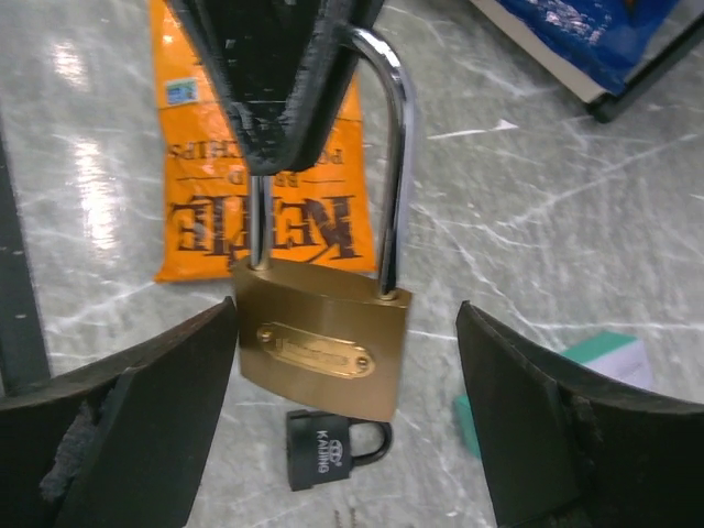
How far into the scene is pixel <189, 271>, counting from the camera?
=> I'd say 12.1 in.
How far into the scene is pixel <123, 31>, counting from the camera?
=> I'd say 13.1 in.
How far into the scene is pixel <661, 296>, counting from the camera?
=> I'd say 18.3 in.
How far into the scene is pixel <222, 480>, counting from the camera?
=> I'd say 13.1 in.
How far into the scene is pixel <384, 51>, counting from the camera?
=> I'd say 3.9 in.
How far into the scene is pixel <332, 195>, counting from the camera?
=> I'd say 13.7 in.
